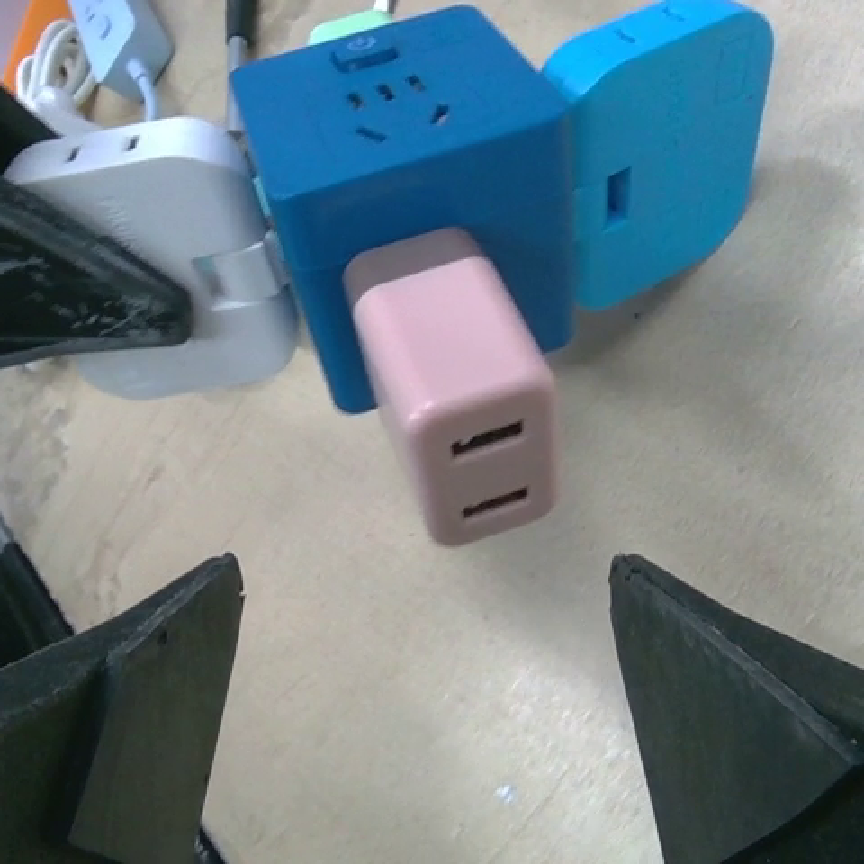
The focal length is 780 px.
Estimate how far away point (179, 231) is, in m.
0.167
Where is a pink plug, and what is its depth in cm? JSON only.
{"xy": [461, 377], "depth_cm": 12.1}
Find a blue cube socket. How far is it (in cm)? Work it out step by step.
Location: (407, 117)
Edges: (281, 245), (572, 155)
Size in pixels = √((572 − 281)² + (245 − 155)²) = 305 px
Actual size ≈ 5.6 cm
Distance from the camera = focal length × actual size / size in pixels = 780 × 5.6 / 305 = 14.3 cm
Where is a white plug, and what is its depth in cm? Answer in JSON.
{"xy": [148, 180], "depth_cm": 15.7}
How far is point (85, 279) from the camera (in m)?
0.162
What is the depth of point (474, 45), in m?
0.158
